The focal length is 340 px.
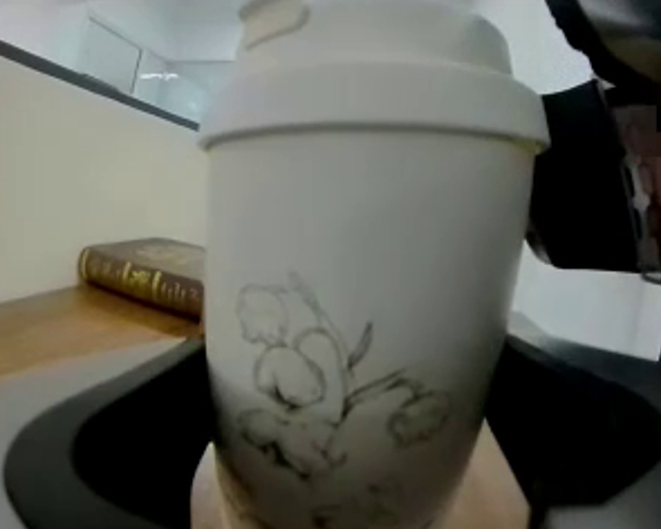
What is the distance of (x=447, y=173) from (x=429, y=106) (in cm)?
1.4

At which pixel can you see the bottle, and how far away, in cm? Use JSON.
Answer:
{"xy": [346, 350], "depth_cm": 7.2}

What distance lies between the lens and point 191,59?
11.062ft

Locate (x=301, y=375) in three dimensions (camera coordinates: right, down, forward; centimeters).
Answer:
(-0.7, 2.5, 7.6)

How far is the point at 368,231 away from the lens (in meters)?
0.064

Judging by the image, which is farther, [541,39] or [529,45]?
[529,45]

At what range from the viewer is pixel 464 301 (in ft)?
0.239

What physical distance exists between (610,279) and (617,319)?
22.7 cm

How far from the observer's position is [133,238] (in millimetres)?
512

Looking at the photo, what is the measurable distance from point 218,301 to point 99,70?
407.2 centimetres

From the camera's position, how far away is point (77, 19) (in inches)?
84.76

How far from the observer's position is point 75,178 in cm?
37.3

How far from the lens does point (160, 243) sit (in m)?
0.513

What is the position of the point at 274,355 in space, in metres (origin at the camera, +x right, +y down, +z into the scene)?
(-0.013, 0.021, 0.078)

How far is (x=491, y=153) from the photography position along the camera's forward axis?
6.3 cm

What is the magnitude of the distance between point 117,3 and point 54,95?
3.722 metres

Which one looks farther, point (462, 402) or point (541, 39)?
point (541, 39)

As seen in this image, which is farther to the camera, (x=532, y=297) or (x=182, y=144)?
(x=532, y=297)
